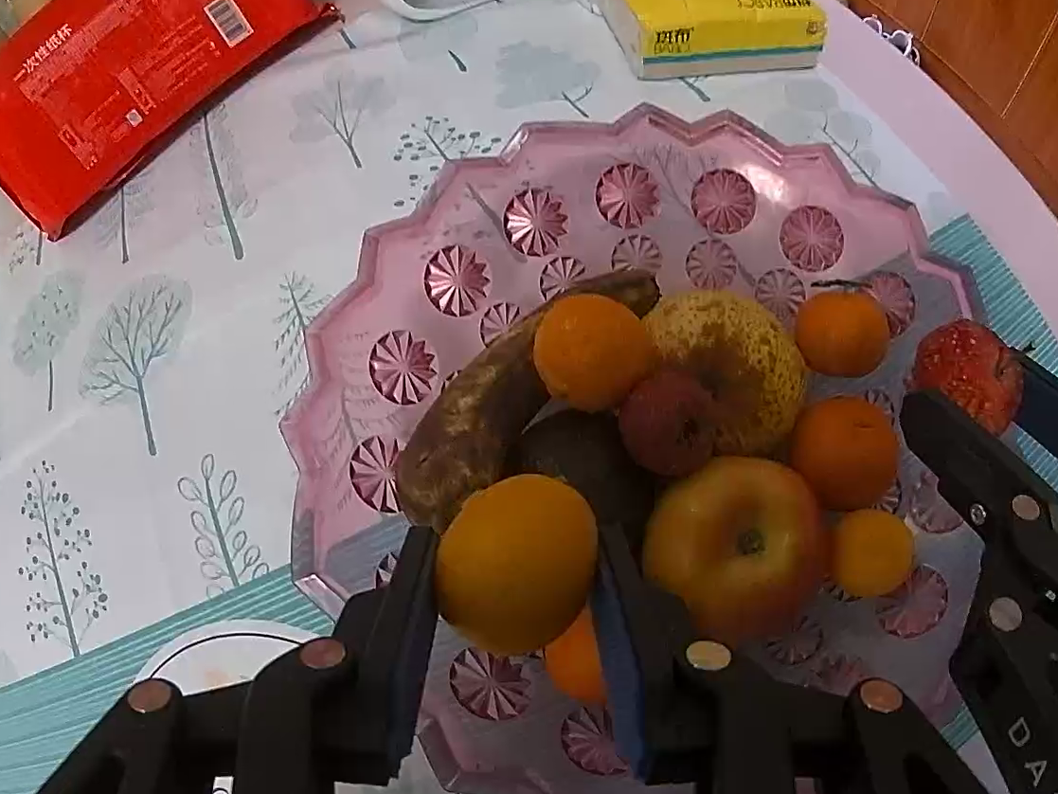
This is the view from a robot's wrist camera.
Operator: Placing a thin print of this photo face up on a lightbox and looking down, which side would the yellow-red apple near (737, 544) appear on: right or left?
A: left
B: right
Robot: B
Operator: Suppose a robot labels objects in order along a horizontal pass, and the yellow tissue pack near (708, 13) gets an earlier label than the browned banana near (481, 402). Did it start at the left or right?
A: left
B: right
Robot: B
Operator: Two claims: the yellow tissue pack near (708, 13) is to the left of the browned banana near (481, 402), or the yellow tissue pack near (708, 13) is to the right of the browned banana near (481, 402), from the camera's view. Which direction appears in the true claim: left or right?
A: right
B: left
Robot: A
Operator: With view-space z negative in front of the camera, would the orange near (514, 563) or the spotted pear near (746, 364) have a z of smaller magnitude? Pick the orange near (514, 563) or the spotted pear near (746, 364).
A: the orange
B: the spotted pear
Robot: A
Operator: Would the yellow-red apple near (737, 544) need a longer hook than the orange near (514, 563) to pull it in to the camera?
A: yes
B: no
Robot: A
Operator: To push the spotted pear near (746, 364) off the farther of the photo's left and right edges, which side of it do I poke, right or left?
A: left
B: right
Robot: B
